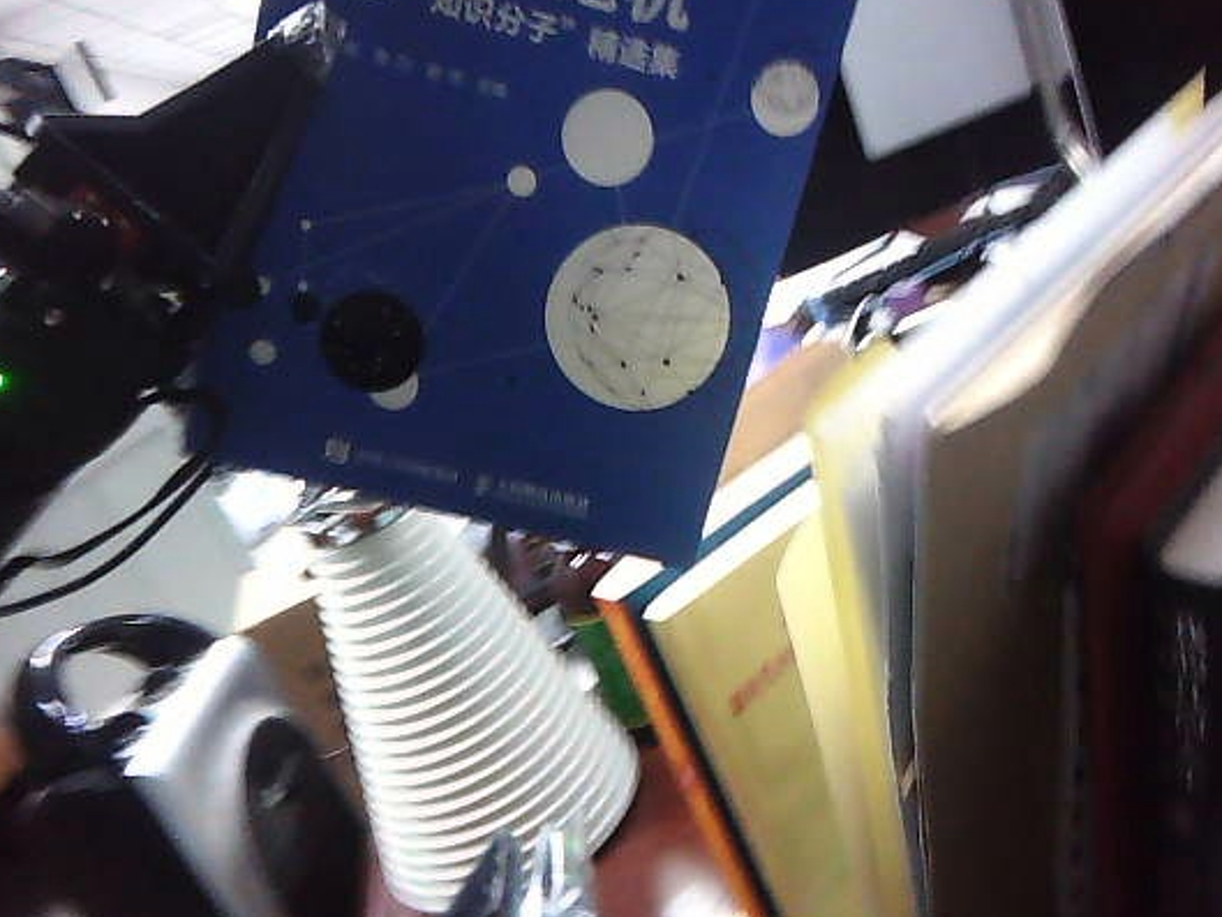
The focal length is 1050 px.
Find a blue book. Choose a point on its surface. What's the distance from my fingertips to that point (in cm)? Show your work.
Where the fingertips would meet: pixel (518, 856), depth ≈ 9.6 cm
Blue book: pixel (518, 255), depth ≈ 33.6 cm
Forward = object depth − fingertip depth = 33.6 − 9.6 = 24.0 cm
Right of the fingertips ≈ -2.2 cm
Down from the fingertips ≈ -9.9 cm
Straight-line distance = √(forward² + right² + down²) = √(24.0² + (-2.2)² + (-9.9)²) = 26.1 cm
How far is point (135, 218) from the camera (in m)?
0.289
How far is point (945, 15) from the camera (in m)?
1.062
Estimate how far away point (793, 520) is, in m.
0.438
